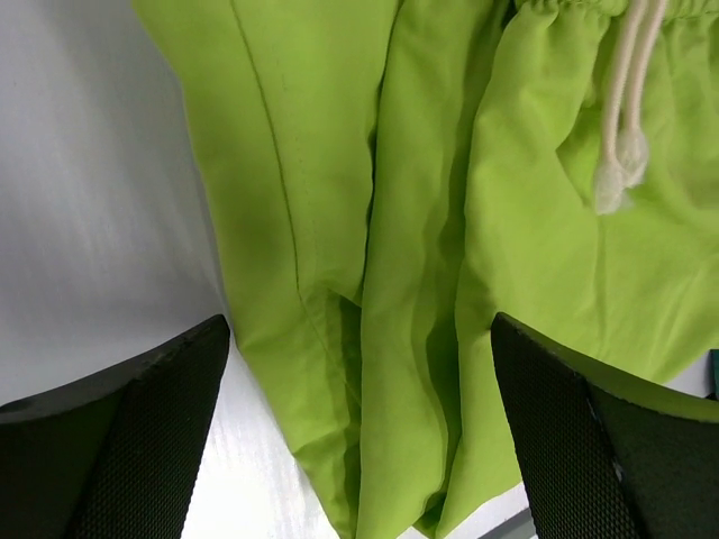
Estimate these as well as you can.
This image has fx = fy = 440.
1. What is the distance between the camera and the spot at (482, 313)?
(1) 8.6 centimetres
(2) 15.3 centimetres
2
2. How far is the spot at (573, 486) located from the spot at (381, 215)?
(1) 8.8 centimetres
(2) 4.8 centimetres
1
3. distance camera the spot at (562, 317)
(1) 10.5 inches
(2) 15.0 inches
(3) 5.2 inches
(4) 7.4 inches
4
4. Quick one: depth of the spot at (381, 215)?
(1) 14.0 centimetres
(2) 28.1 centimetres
1
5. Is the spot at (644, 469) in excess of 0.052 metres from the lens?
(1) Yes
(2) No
1
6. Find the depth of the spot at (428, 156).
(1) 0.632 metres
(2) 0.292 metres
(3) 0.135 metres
3
